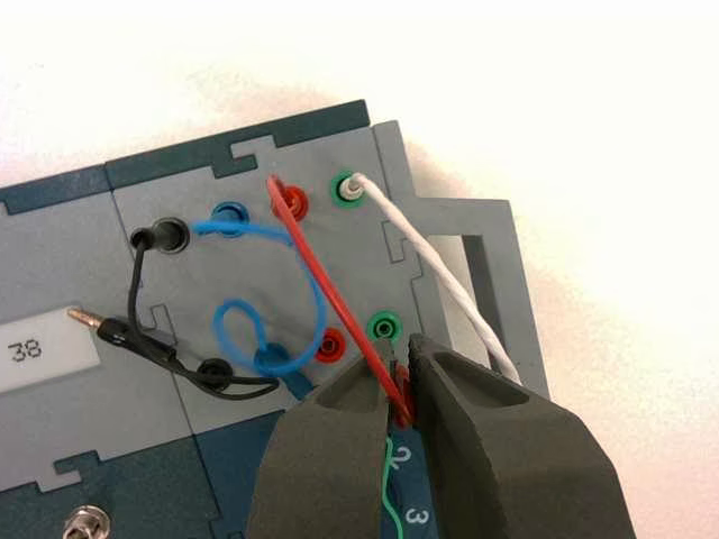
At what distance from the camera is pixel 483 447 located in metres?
0.07

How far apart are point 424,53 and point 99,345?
22.0 cm

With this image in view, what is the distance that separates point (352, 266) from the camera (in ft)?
0.62

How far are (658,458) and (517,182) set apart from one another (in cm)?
21.1

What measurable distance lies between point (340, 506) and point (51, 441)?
0.17 meters

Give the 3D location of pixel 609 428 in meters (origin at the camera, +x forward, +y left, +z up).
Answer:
(0.306, -0.163, -0.104)

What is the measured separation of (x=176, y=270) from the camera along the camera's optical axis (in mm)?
183

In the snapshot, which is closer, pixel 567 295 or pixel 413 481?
pixel 413 481

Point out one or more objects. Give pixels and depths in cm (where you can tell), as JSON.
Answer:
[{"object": "red socket", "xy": [289, 200]}, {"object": "white wire", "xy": [439, 270]}, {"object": "black wire", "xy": [138, 339]}, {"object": "small display", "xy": [23, 353], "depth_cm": 18.1}, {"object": "blue wire", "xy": [261, 327]}, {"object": "red wire", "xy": [321, 275]}]

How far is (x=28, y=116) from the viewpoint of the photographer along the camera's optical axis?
250 mm

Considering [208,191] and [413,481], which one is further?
[413,481]

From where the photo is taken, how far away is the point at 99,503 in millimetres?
190

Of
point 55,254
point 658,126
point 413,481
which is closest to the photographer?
point 55,254

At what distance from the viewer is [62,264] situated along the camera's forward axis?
0.18 meters

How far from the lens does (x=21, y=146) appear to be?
0.25m

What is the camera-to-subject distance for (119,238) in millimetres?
180

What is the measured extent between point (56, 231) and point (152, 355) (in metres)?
0.06

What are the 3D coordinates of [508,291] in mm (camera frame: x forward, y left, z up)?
(202, -63, -9)
